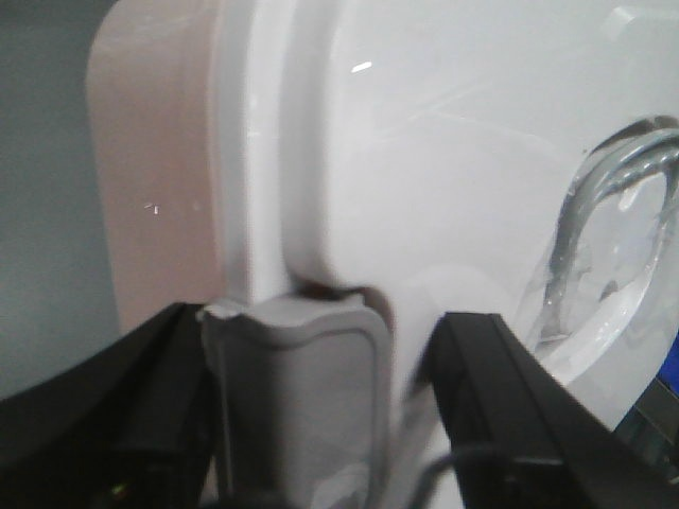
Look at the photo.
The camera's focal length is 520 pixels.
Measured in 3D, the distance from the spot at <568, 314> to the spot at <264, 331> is 14cm.
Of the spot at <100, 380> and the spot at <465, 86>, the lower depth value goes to the spot at <100, 380>.
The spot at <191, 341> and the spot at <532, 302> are 11cm apart.
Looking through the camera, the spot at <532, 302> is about 16cm away.
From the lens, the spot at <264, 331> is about 8cm away.
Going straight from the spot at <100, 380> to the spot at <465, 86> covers 8cm.
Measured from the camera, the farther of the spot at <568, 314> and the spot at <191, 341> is the spot at <568, 314>.
